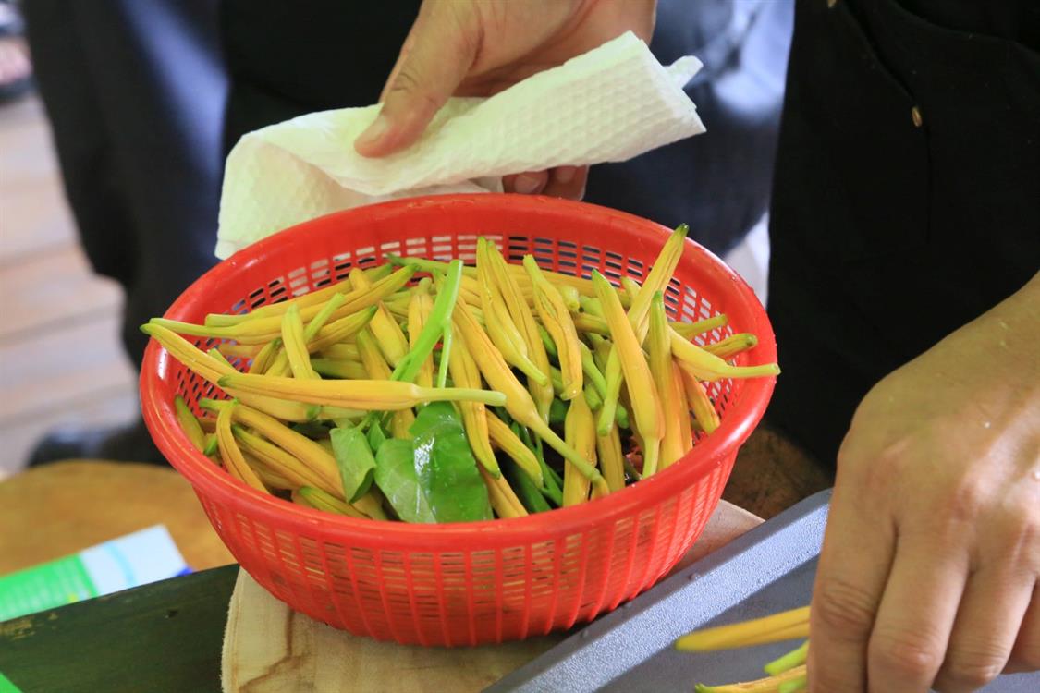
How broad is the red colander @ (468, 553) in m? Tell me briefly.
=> I'd estimate 0.231 m.
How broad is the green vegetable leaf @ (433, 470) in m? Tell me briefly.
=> I'd estimate 0.044 m.
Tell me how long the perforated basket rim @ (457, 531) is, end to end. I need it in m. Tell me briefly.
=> It's 0.234 m long.
